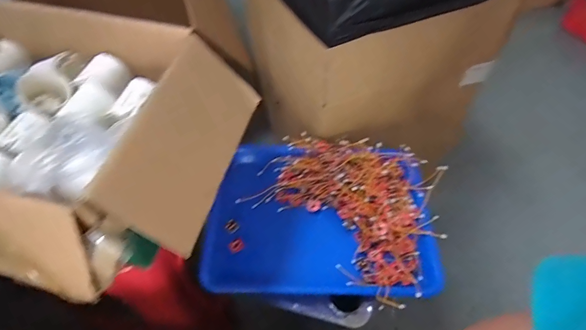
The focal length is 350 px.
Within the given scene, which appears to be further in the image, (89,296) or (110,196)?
(89,296)

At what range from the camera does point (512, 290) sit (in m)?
0.892

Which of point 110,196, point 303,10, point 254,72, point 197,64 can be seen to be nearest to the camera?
point 110,196

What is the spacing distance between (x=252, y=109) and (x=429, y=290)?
1.155 feet

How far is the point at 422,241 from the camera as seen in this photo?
0.526m

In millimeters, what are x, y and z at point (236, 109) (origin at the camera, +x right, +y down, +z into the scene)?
(-66, -65, 409)

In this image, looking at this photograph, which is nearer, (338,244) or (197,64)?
(197,64)

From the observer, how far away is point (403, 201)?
21.91 inches

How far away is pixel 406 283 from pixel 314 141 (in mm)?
263

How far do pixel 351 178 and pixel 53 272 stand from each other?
0.401 metres

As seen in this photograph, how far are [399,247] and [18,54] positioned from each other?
59.8 cm

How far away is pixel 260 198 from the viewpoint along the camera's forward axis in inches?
22.93

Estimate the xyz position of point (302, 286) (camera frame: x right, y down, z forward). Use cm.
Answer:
(1.3, 17.1, 50.0)

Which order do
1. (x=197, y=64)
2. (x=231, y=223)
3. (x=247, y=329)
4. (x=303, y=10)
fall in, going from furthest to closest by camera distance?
(x=247, y=329), (x=231, y=223), (x=303, y=10), (x=197, y=64)

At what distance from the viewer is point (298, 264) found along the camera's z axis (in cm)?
53.0

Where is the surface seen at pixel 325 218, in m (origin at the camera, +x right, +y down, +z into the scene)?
(0.053, 0.087, 0.569)

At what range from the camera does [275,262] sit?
1.735 feet

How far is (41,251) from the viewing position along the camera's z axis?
0.304 metres

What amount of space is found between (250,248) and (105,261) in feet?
0.852

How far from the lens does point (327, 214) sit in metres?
0.571

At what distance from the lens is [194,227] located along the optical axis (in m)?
0.334

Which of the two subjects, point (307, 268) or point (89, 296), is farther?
point (307, 268)

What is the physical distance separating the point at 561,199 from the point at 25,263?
1.428 meters
